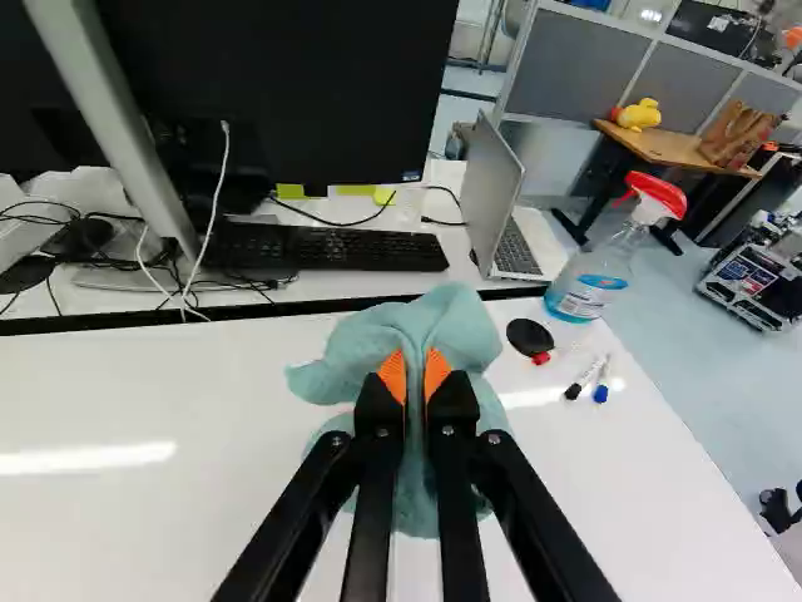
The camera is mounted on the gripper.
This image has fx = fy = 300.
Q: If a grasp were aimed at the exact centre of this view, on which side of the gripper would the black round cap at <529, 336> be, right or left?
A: right
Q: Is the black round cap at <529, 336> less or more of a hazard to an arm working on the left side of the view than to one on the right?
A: less
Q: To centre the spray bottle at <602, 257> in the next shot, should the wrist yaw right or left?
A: right
